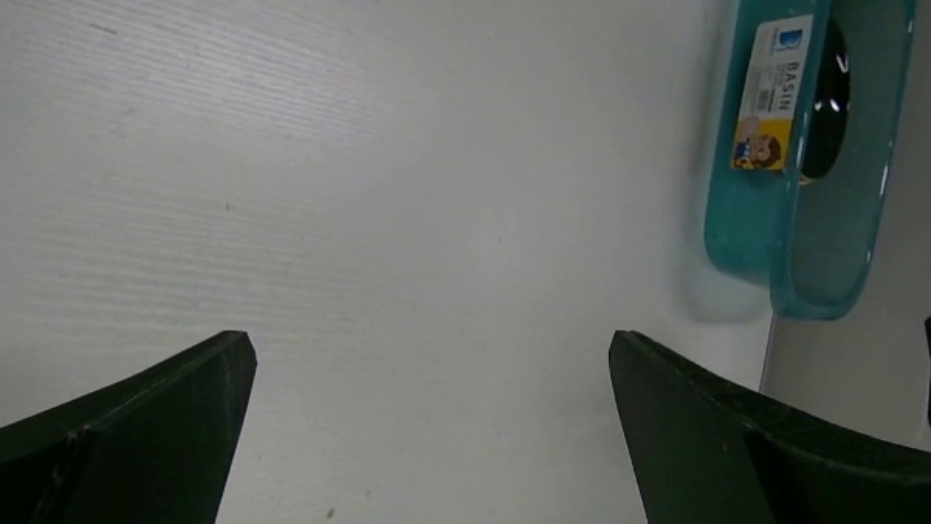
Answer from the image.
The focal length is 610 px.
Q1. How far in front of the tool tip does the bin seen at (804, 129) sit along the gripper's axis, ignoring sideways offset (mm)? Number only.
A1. 299

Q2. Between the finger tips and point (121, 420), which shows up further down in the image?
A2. Point (121, 420)

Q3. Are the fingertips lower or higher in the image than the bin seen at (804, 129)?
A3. Lower

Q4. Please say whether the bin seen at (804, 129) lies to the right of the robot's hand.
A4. Yes

